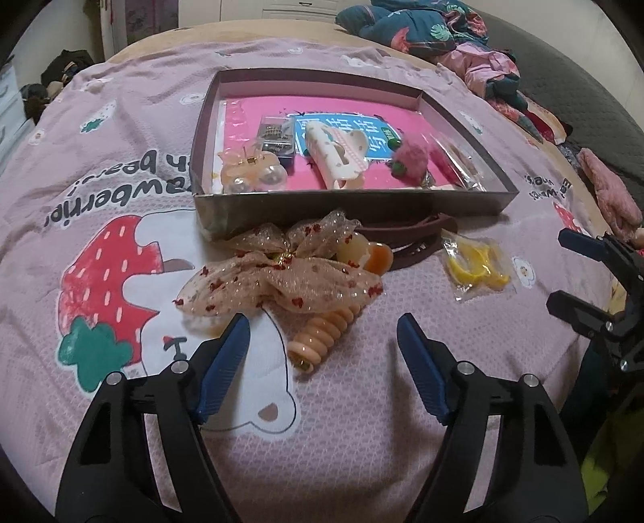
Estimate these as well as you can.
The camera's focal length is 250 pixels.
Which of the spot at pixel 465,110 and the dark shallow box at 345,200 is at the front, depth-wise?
the dark shallow box at 345,200
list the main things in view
A shallow box of small accessories, a sheer bow, a beige coiled piece, a small clear packet with something yellow in it, a printed cloth, a pile of clothes and black gripper jaws.
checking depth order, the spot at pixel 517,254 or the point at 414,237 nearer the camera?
the point at 414,237
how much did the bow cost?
Can't tell, there's no price visible for it in the photo.
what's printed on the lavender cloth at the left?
A big red strawberry with green leaves next to a white cartoon animal, plus some dark lettering.
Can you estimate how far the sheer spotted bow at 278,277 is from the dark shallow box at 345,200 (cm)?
approximately 6.2 centimetres
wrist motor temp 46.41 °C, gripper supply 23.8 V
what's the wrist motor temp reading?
46.41 °C
